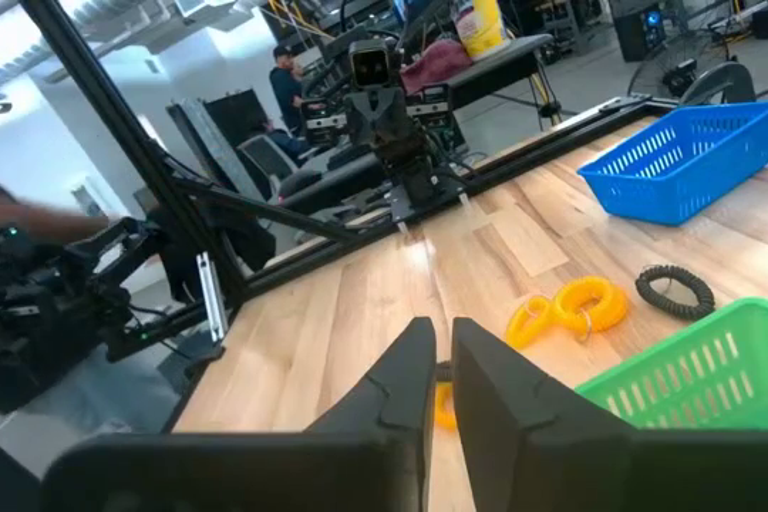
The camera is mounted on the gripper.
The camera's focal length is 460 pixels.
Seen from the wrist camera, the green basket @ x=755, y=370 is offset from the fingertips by 179 mm right.
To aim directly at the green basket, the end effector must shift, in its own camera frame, down.
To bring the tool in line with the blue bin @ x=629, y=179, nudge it right.
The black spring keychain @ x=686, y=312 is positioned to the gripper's right.
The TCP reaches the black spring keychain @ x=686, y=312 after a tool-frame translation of 190 mm right, 91 mm down and 190 mm forward.
